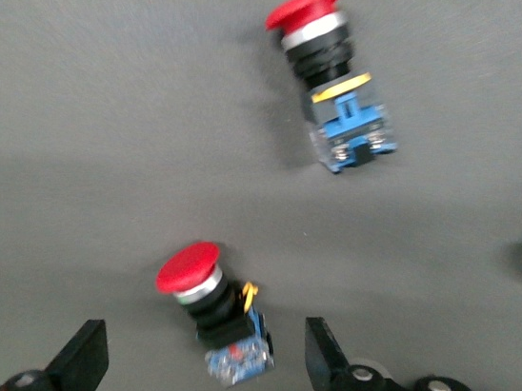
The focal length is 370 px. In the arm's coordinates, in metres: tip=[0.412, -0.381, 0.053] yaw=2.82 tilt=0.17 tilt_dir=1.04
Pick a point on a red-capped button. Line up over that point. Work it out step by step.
Red-capped button: pixel (188, 268)
Going straight down, the gripper lands at: (213, 306)
Gap right in the image ≈ -0.013 m
Gap up in the image ≈ 0.022 m
Image right, in the arm's axes = (cos(yaw), sin(yaw)) = (cos(2.82), sin(2.82)) = (-0.949, 0.316)
Image up, in the arm's axes = (-sin(yaw), cos(yaw)) = (-0.316, -0.949)
Move = gap right × image right + gap up × image up = -0.013 × (-0.949, 0.316) + 0.022 × (-0.316, -0.949) = (0.005, -0.025) m
New position = tip + move = (0.412, -0.381) + (0.005, -0.025) = (0.417, -0.406) m
Distance to move = √(0.005² + (-0.025)²) = 0.025 m
Lined up already (within 0.02 m)? 0.025 ≥ 0.02, so no
